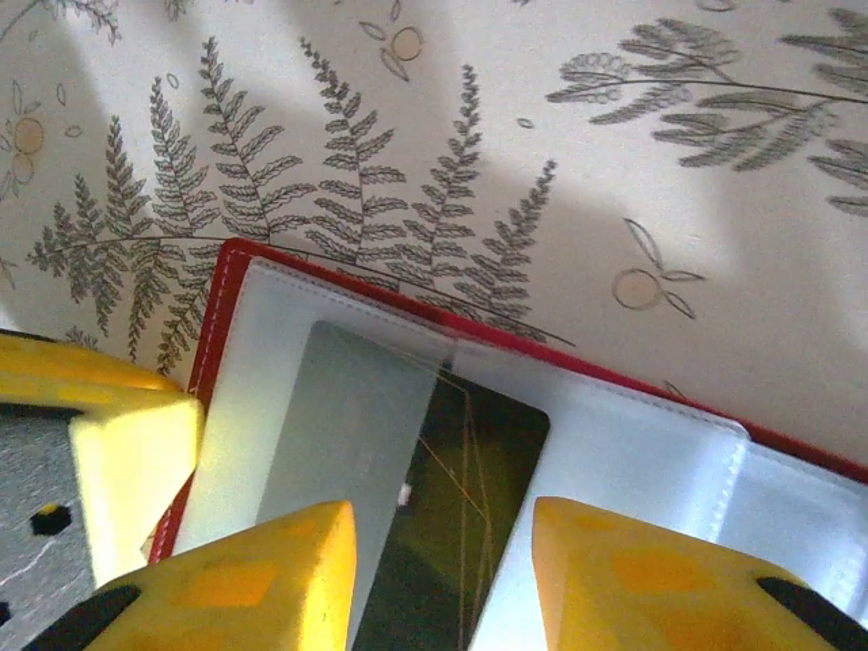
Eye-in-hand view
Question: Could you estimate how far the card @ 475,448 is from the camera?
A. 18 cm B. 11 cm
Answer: B.

